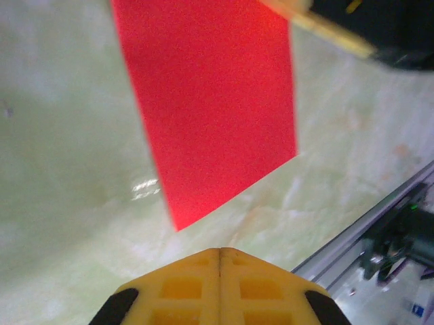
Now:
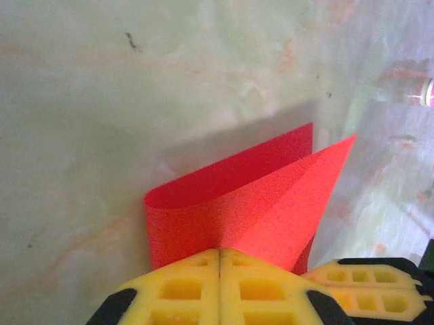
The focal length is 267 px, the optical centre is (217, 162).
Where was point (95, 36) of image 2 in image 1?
out of view
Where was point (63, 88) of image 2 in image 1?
out of view
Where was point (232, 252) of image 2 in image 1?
moved
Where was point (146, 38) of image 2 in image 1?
out of view
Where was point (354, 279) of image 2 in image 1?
out of view
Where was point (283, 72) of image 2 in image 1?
out of view
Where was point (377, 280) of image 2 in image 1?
out of view
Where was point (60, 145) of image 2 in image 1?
out of view
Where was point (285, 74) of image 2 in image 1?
out of view
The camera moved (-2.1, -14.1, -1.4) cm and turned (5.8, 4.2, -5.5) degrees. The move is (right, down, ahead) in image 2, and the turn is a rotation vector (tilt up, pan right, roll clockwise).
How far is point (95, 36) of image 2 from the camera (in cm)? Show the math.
Match in image 1: out of view, so can't triangulate
Depth ≈ 6.1 cm
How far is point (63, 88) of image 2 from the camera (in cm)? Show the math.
Match in image 1: out of view, so can't triangulate
Depth ≈ 5.9 cm
